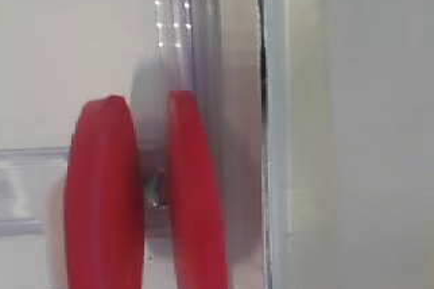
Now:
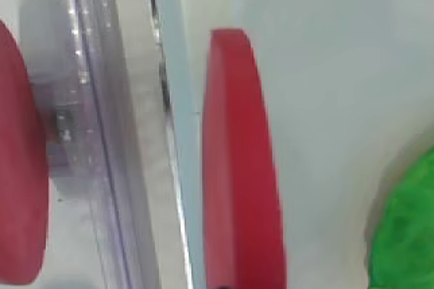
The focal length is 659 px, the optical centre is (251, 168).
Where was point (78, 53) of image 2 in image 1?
hidden
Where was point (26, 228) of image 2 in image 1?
out of view
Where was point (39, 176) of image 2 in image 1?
[138, 240]
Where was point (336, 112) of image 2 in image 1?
[424, 196]
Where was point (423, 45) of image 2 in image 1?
out of view
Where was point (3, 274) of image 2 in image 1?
out of view
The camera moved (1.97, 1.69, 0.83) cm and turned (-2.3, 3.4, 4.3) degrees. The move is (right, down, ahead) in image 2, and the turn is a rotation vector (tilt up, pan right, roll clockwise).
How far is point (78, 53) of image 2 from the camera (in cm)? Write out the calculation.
Match in image 1: hidden, so can't triangulate
Estimated depth ≈ 23.6 cm
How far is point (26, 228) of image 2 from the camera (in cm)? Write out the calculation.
Match in image 1: out of view, so can't triangulate
Estimated depth ≈ 19.5 cm
